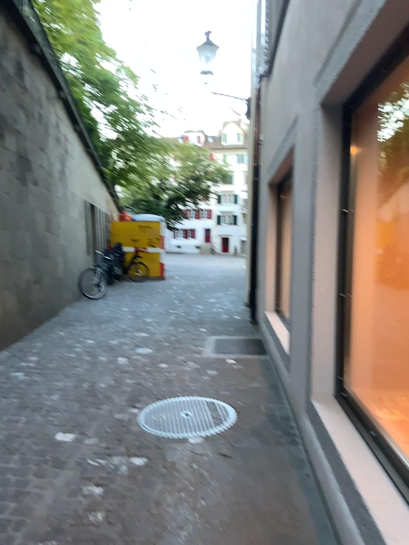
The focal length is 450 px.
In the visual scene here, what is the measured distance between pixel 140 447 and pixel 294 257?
1630mm

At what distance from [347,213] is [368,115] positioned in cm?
56

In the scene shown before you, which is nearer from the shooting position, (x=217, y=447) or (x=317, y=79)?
(x=317, y=79)

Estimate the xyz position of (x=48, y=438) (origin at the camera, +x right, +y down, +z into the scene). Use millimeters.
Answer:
(-998, 1110, 2922)

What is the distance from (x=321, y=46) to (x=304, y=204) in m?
0.92

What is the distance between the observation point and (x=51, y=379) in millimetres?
4105

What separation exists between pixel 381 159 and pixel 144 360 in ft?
10.7

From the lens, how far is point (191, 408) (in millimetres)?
3480

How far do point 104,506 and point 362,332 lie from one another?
1.66 meters

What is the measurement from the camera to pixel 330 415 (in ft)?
7.98

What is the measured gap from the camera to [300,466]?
2557mm

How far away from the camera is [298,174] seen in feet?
10.6

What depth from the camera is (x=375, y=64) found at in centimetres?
209

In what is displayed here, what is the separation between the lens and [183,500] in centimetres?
225

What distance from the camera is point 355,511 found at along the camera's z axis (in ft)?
5.59

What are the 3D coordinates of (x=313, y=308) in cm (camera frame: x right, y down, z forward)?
(65, 25, 268)

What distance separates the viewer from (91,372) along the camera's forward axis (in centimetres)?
436

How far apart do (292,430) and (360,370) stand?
27.5 inches

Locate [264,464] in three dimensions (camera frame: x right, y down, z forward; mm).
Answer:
(347, 1135, 2602)
